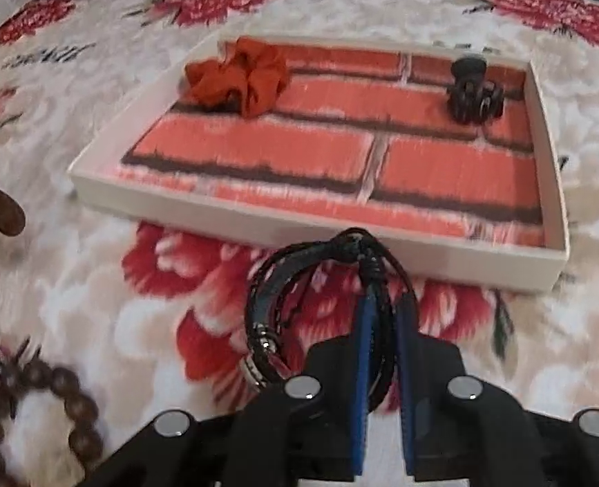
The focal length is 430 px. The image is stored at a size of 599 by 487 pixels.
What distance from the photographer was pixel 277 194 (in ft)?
0.935

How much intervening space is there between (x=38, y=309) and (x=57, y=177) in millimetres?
138

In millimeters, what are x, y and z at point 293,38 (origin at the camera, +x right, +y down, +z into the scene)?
(-12, -203, 394)

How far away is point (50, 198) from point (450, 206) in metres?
0.315

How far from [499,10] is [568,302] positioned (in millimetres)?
474

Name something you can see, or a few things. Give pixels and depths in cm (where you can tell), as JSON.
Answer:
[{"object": "black cord bracelet", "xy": [302, 285]}, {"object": "orange scrunchie", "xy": [242, 77], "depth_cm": 33.5}, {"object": "tray", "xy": [311, 228], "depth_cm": 22.5}, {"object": "beaded bracelet", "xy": [35, 433]}]

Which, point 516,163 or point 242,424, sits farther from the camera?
point 516,163

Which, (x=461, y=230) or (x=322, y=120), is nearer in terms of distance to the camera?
(x=461, y=230)

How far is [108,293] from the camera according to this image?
251 millimetres

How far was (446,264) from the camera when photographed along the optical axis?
0.701 ft

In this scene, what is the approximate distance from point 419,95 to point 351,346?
1.011 ft

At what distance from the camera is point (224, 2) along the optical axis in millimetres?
597

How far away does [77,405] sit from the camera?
0.188 meters

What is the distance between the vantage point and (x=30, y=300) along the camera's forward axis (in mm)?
253

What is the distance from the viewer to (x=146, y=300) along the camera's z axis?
0.804 feet

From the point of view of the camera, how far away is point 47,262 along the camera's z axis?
273mm

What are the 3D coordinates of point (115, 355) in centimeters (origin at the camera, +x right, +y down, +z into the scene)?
(-10.7, 6.5, 22.2)

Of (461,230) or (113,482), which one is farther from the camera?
(461,230)
